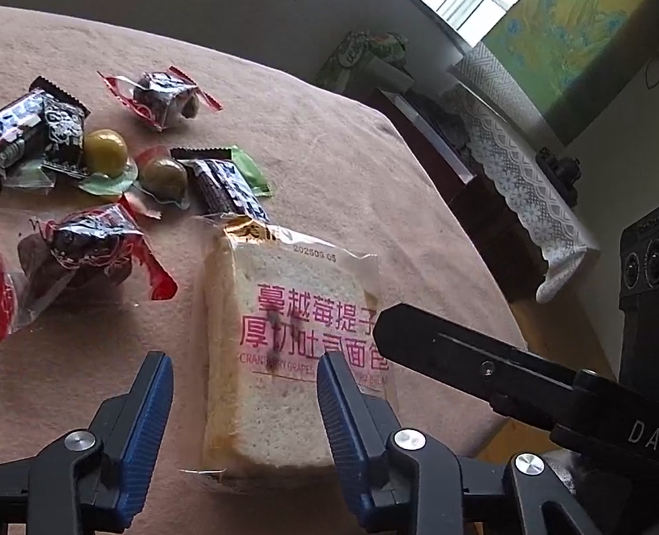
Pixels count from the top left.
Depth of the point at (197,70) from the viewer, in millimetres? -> 316
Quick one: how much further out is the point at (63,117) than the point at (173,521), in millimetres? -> 44
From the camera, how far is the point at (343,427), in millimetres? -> 92
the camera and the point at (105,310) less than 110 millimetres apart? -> No.
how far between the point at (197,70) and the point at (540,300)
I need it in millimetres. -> 1143
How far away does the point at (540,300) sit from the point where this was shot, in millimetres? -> 1134
